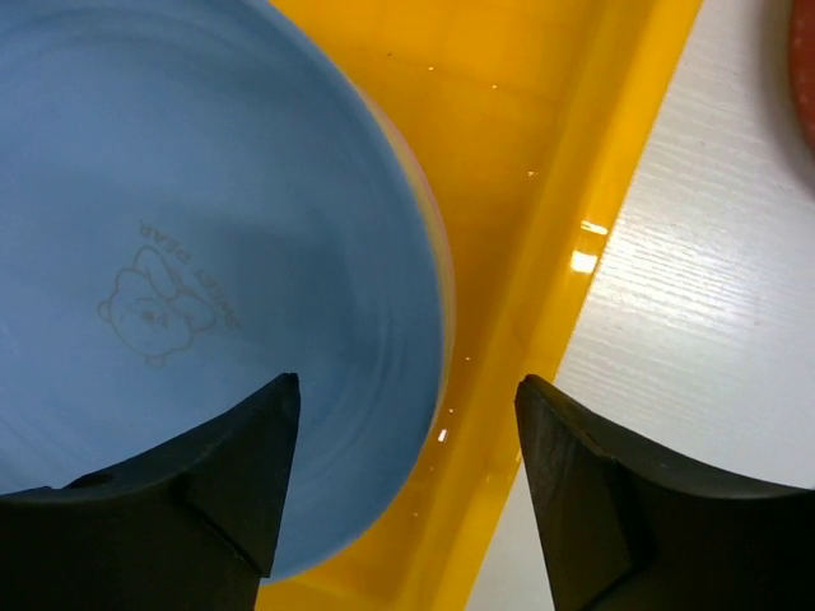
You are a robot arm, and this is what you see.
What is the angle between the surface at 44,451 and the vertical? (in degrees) Around 70 deg.
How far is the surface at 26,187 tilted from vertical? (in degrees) Around 78 deg.
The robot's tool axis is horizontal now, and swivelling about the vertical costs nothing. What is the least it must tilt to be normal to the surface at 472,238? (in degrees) Around 87 deg.
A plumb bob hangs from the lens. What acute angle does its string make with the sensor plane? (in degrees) Around 76 deg.
